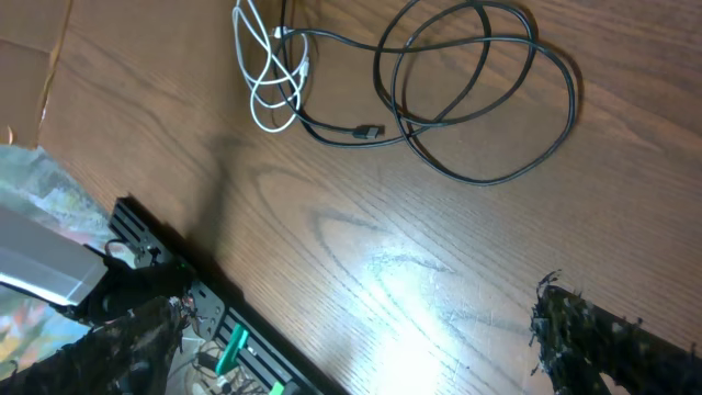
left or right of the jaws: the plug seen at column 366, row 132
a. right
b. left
a
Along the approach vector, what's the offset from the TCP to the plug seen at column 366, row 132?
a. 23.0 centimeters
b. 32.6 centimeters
b
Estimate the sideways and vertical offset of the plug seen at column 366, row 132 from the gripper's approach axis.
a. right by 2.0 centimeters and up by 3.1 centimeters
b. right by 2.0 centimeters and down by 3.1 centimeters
b
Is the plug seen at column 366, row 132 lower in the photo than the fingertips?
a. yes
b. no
b
